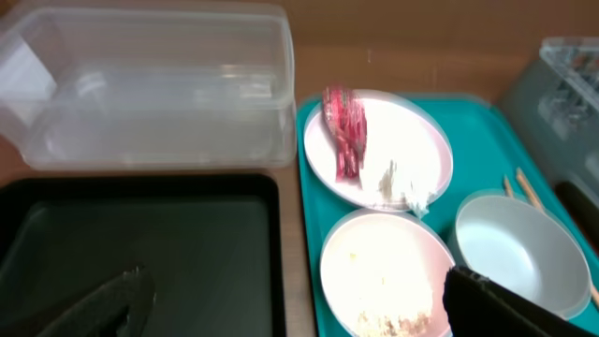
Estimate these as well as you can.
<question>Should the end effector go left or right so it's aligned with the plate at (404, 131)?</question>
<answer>Right.</answer>
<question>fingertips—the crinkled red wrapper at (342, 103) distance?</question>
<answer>33.2 cm.</answer>
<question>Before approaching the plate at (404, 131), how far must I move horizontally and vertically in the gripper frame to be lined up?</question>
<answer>14.3 cm right, then 6.5 cm down.</answer>
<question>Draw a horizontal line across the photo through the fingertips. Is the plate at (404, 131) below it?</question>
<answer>No.</answer>
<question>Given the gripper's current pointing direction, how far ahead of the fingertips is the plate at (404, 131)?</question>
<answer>32.7 cm.</answer>
